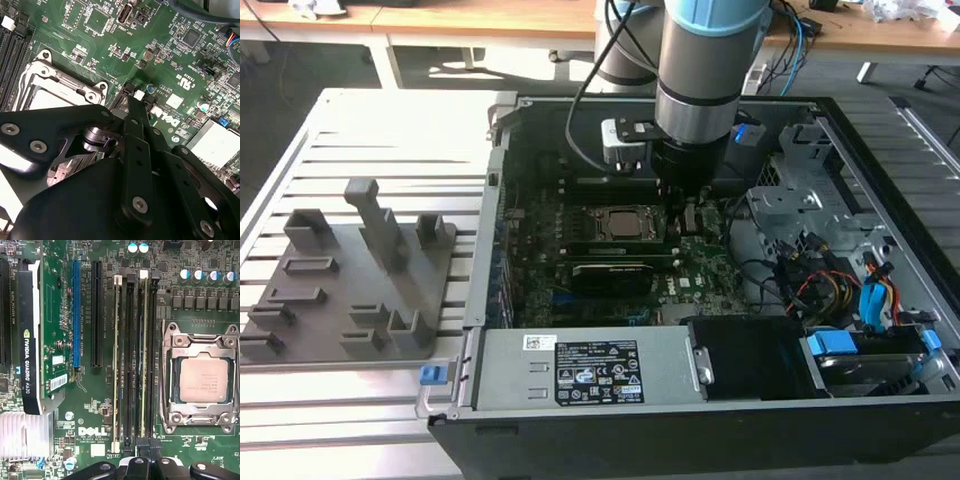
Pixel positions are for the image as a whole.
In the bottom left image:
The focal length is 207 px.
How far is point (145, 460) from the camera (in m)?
0.118
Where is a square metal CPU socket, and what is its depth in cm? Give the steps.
Pixel: (203, 377)
Opposite edges: (179, 379), (227, 379)
Span in pixels = 227 - 179 = 48 px
True span ≈ 4.4 cm
Distance from the camera = focal length · true span / span in pixels = 207 · 4.4 / 48 = 19.0 cm
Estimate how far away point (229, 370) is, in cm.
18.8
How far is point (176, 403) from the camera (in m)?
0.188
